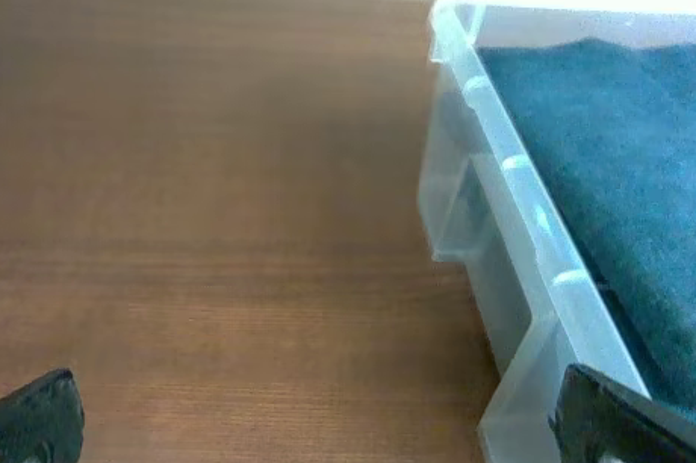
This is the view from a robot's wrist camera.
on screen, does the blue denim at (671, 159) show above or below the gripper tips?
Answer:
The blue denim at (671, 159) appears above the gripper tips in the 2D image.
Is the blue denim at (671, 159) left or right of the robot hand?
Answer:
Right, judging by the image.
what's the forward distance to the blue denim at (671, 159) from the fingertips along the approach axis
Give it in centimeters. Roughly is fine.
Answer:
About 13 cm along the axis.
